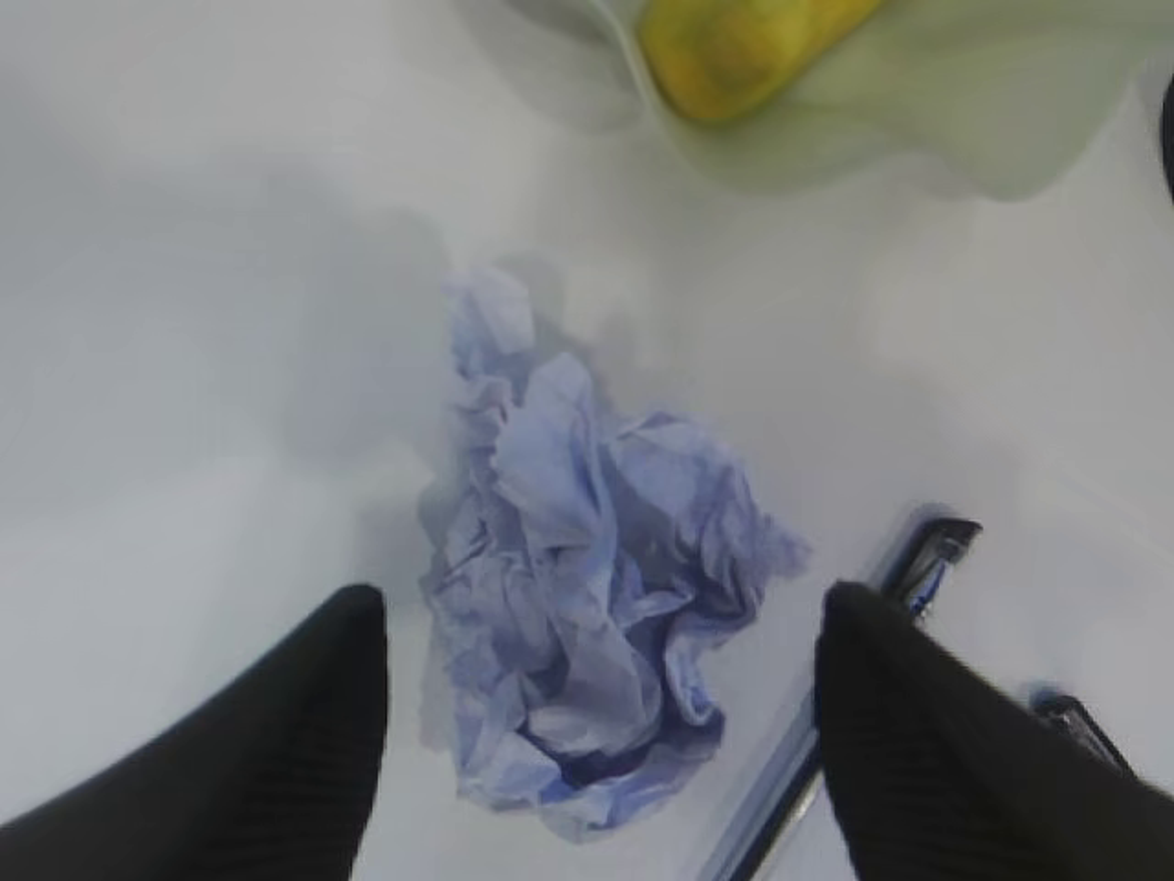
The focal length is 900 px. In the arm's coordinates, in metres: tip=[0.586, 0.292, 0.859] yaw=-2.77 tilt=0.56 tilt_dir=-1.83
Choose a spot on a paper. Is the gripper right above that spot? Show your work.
Paper: at (597, 626)
Going straight down, the gripper lands at: (478, 585)
Gap right in the image ≈ 0.011 m
Gap up in the image ≈ -0.002 m
Image right, in the arm's axes = (cos(yaw), sin(yaw)) = (cos(-2.77), sin(-2.77)) = (-0.932, -0.363)
Image up, in the arm's axes = (-sin(yaw), cos(yaw)) = (0.363, -0.932)
Move = gap right × image right + gap up × image up = 0.011 × (-0.932, -0.363) + (-0.002) × (0.363, -0.932) = (-0.011, -0.002) m
Target = tip + move = (0.586, 0.292) + (-0.011, -0.002) = (0.575, 0.290) m
Distance to move = √((-0.011)² + (-0.002)²) = 0.011 m
Lined up (within 0.02 m)? 0.011 < 0.02, so yes
